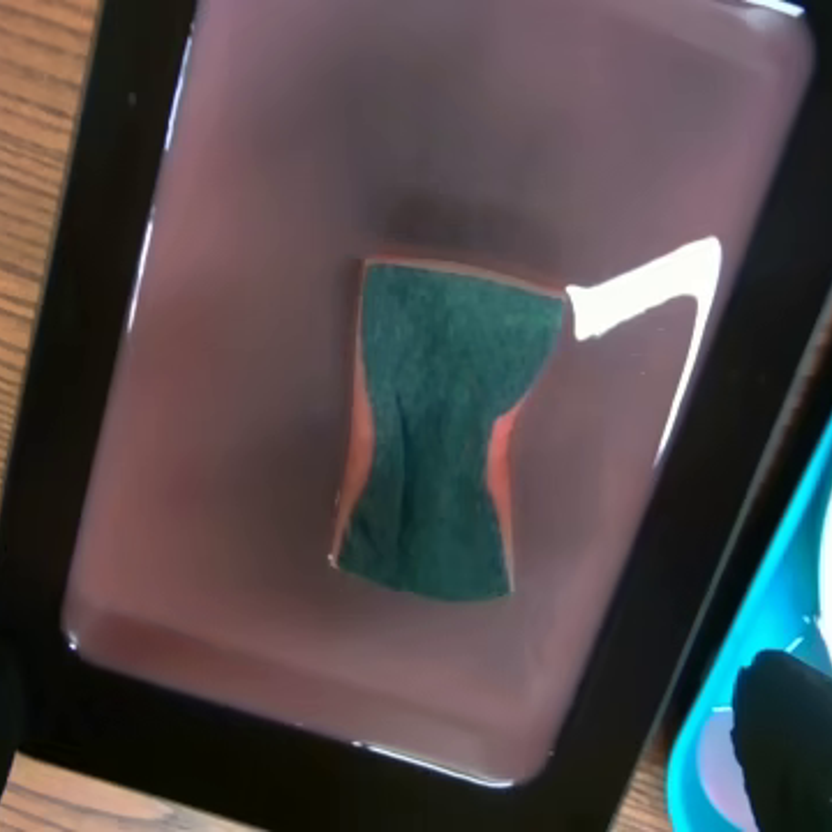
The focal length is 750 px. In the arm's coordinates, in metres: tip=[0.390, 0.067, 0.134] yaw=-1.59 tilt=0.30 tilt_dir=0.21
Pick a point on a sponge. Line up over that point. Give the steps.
Sponge: pixel (456, 324)
Going straight down, the gripper lands at: (405, 470)
Offset right in the picture ≈ 0.013 m
Offset up in the picture ≈ 0.041 m
Picture right, in the arm's axes = (cos(yaw), sin(yaw)) = (cos(-1.59), sin(-1.59)) = (-0.019, -1.000)
Picture up, in the arm's axes = (-sin(yaw), cos(yaw)) = (1.000, -0.019)
Move = offset right × picture right + offset up × picture up = 0.013 × (-0.019, -1.000) + 0.041 × (1.000, -0.019) = (0.041, -0.014) m
Goal = tip + move = (0.390, 0.067) + (0.041, -0.014) = (0.431, 0.053) m
Distance to move = √(0.041² + (-0.014)²) = 0.043 m
Already lined up (within 0.02 m)? 0.043 ≥ 0.02, so no
